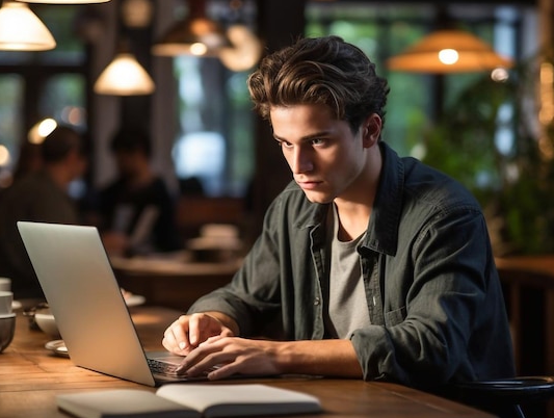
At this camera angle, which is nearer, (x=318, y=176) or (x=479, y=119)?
(x=318, y=176)

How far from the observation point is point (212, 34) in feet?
29.7

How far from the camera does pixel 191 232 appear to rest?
52.0 feet

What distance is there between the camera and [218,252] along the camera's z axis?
8795 millimetres

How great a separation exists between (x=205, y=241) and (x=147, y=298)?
156 centimetres

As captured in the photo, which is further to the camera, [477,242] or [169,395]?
[477,242]

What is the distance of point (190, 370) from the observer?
315cm

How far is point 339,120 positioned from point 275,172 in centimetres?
463

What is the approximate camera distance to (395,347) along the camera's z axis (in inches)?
127

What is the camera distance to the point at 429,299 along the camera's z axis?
3395mm

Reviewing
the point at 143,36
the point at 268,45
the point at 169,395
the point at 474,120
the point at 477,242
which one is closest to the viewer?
the point at 169,395

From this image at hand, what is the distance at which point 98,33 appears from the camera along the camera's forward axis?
606 inches

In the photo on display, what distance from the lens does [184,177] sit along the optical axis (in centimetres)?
1780

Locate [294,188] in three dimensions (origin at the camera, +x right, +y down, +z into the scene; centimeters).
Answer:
(5, -5, 422)

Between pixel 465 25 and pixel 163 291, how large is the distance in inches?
426

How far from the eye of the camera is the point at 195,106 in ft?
60.1

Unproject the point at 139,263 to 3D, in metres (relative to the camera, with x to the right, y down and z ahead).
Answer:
(-0.74, 0.30, 8.71)

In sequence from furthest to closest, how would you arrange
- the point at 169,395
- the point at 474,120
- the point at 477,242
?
1. the point at 474,120
2. the point at 477,242
3. the point at 169,395

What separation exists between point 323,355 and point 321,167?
53 centimetres

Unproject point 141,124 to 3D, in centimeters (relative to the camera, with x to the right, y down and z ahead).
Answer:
(-125, -78, 1485)

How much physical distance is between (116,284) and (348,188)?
3.24 ft

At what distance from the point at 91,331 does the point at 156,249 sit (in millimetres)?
7413

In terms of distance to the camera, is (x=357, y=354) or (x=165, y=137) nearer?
(x=357, y=354)
